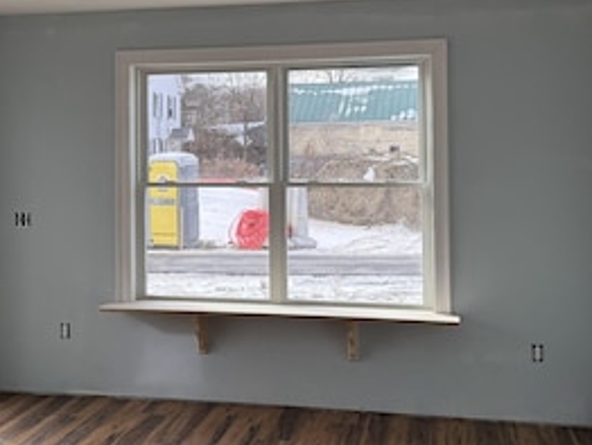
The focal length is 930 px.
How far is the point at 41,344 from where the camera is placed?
19.3ft

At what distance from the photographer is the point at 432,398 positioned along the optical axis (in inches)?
218

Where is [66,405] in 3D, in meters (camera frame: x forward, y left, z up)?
(5.65, 1.39, -1.11)

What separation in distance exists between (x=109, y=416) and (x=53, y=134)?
5.78 ft

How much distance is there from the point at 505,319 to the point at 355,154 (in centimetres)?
124

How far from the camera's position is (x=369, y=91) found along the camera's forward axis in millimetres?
5562

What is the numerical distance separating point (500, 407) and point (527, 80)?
1834mm

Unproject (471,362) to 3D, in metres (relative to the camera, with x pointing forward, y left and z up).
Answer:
(5.49, -0.97, -0.78)

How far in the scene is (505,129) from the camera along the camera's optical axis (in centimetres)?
537

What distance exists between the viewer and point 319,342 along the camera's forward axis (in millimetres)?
5592

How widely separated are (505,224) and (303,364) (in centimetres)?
141

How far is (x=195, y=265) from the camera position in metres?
5.79

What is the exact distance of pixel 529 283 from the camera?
5.41 meters

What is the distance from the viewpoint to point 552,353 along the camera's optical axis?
5.43m

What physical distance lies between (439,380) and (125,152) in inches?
89.8

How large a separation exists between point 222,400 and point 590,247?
2.28m

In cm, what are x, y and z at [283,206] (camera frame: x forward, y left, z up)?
(568, 8, 10)

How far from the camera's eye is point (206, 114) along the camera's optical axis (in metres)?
5.74
